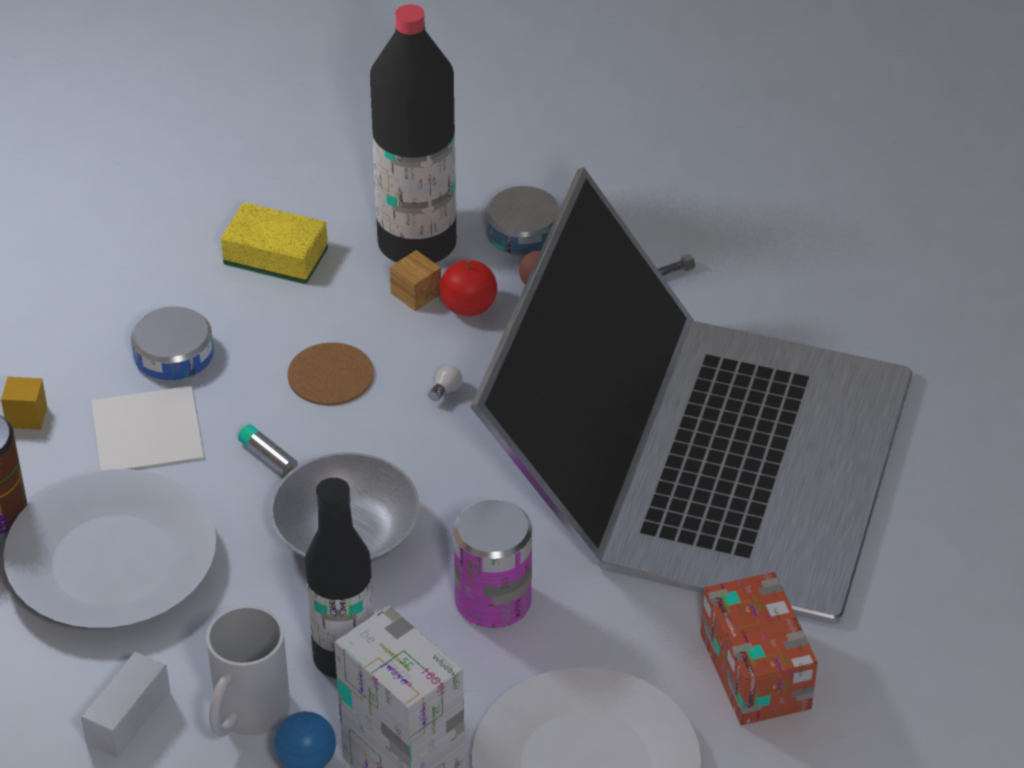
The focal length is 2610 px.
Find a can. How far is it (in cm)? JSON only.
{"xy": [520, 219], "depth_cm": 286.0}
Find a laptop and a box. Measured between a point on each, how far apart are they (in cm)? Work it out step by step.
Laptop: pixel (685, 424), depth ≈ 267.0 cm
Box: pixel (758, 648), depth ≈ 238.9 cm
Difference in the image plane ≈ 20.7 cm
Depth difference = 267.0 - 238.9 = 28.1 cm
Distance = √(difference in the image plane² + depth difference²) = √(20.7² + 28.1²) = 34.9 cm
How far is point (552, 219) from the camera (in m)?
2.860
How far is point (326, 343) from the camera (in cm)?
276.6
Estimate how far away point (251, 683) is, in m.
2.351
